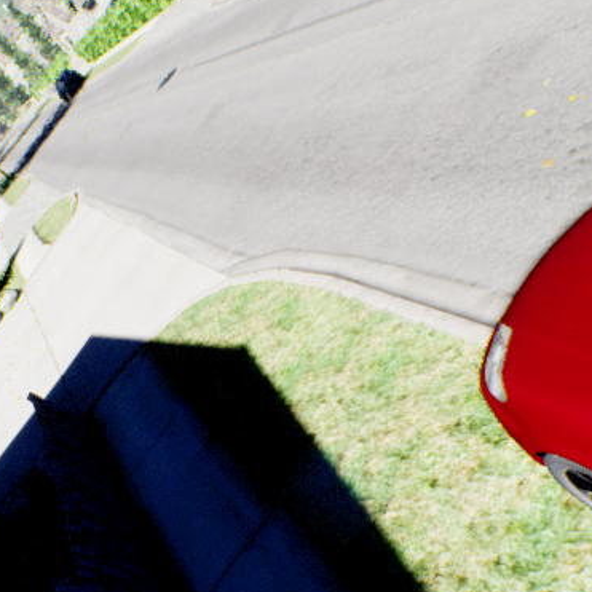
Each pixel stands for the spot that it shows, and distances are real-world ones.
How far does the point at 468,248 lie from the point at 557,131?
4.26 feet

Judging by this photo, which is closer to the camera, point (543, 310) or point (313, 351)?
point (543, 310)

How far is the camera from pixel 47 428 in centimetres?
590

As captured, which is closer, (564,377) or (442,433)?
(564,377)

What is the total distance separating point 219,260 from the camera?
25.6ft

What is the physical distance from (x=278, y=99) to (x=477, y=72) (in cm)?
469

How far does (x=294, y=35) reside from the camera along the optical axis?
12.0 meters

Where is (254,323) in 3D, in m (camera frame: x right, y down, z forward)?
(-0.50, 0.35, 6.01)

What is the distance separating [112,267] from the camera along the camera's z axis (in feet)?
35.7

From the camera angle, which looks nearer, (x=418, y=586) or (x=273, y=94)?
(x=418, y=586)

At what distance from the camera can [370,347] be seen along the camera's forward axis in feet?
15.0

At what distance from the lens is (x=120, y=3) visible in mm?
34512

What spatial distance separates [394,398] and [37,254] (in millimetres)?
16114

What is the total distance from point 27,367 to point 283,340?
26.8 ft

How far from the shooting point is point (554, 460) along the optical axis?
2.49 meters

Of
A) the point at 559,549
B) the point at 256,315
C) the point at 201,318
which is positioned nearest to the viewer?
the point at 559,549

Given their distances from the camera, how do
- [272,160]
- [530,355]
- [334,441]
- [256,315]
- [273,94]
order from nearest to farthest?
1. [530,355]
2. [334,441]
3. [256,315]
4. [272,160]
5. [273,94]

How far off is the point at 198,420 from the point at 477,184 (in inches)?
147

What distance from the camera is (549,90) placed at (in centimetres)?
541

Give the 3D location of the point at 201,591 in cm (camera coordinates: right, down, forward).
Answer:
(-81, 254, 400)

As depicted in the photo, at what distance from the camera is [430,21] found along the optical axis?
26.3ft

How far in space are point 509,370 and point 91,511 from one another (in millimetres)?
4126

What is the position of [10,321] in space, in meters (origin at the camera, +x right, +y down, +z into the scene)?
(-8.44, 0.80, 14.56)
